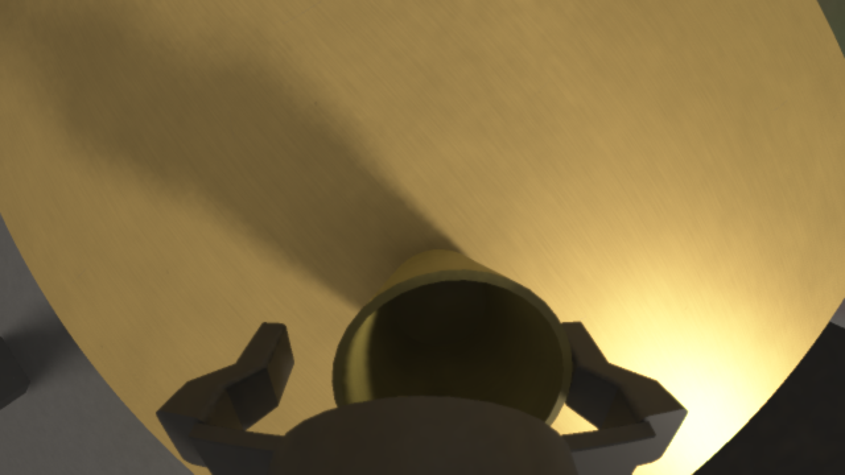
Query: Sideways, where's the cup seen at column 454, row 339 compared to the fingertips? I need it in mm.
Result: Right: 17mm
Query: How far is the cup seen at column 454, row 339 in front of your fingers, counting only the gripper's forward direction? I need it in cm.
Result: 5cm
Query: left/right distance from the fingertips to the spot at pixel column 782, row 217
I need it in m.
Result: Right: 0.25m
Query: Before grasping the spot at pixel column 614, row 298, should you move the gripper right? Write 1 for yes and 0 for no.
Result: 1
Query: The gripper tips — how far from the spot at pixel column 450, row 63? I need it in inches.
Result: 5in
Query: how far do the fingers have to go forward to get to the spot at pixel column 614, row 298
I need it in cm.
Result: 6cm
